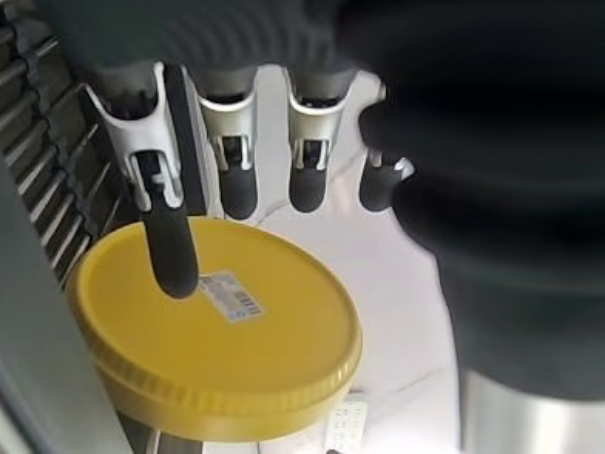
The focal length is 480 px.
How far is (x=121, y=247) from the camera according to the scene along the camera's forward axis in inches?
12.69

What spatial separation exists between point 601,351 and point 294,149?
0.412 feet

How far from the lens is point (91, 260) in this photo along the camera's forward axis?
0.986 ft

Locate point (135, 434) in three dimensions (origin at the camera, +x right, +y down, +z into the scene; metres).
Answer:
(-0.091, 0.112, 0.247)

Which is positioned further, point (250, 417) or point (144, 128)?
point (250, 417)

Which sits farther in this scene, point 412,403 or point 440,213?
point 412,403

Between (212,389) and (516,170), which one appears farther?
(212,389)

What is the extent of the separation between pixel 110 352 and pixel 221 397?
62mm

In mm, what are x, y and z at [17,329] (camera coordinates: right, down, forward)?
(-52, 19, 88)

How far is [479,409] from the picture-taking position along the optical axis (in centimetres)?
7.0

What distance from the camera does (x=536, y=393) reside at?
0.062m

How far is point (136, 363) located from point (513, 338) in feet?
0.714

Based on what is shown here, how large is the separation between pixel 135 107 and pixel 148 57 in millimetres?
35

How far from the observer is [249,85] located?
0.144m

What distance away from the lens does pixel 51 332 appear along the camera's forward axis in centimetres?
10.1

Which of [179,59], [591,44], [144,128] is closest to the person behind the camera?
[591,44]

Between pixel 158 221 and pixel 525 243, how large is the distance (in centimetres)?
11.0

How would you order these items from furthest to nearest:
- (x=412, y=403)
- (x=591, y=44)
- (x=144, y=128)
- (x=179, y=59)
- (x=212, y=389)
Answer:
(x=412, y=403)
(x=212, y=389)
(x=144, y=128)
(x=179, y=59)
(x=591, y=44)

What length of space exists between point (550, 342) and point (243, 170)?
0.133 m

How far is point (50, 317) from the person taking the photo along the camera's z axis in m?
0.101

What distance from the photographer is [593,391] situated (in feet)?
0.194

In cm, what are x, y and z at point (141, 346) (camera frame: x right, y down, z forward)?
(-8.7, 6.4, 25.4)

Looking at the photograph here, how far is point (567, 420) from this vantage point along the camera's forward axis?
6.2 centimetres
